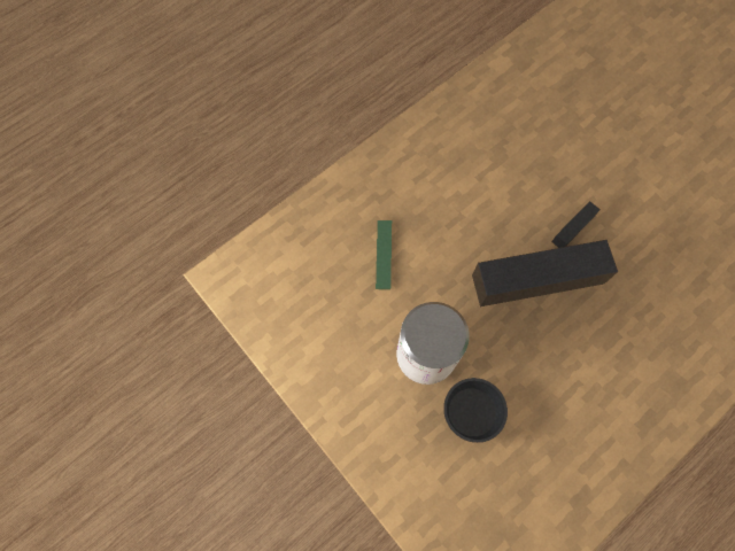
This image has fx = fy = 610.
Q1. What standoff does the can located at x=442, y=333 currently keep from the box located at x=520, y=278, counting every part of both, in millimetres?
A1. Roughly 57 millimeters.

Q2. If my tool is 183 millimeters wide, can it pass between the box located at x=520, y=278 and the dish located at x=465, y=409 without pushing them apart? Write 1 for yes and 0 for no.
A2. 0

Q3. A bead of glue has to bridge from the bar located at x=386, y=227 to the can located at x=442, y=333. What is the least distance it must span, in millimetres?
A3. Roughly 59 millimeters.

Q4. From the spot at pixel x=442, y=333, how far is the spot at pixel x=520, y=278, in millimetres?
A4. Roughly 148 millimeters.

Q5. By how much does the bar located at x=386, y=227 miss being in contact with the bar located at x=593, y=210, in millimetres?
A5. Roughly 212 millimeters.

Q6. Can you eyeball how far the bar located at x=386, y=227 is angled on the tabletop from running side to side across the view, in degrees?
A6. Roughly 88 degrees.

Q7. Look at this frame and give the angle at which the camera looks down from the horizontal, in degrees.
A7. Roughly 70 degrees.

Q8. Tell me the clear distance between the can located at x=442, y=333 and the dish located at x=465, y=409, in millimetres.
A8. Roughly 14 millimeters.

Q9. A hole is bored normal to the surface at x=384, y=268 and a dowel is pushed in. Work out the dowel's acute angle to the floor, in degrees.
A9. Roughly 90 degrees.

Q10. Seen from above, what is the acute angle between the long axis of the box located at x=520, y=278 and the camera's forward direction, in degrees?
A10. Roughly 80 degrees.

